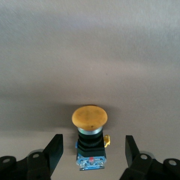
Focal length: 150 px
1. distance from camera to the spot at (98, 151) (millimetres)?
It's about 167 mm away.
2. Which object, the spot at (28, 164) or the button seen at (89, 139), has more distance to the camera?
The button seen at (89, 139) is farther.
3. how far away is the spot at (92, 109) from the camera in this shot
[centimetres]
It's roughly 16.4 cm from the lens.
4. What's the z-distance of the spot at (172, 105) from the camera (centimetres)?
Looks like 17.7 cm.
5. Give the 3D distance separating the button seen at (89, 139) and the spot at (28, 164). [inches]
It's about 2.8 in.
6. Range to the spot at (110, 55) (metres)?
I'd say 0.151 m.
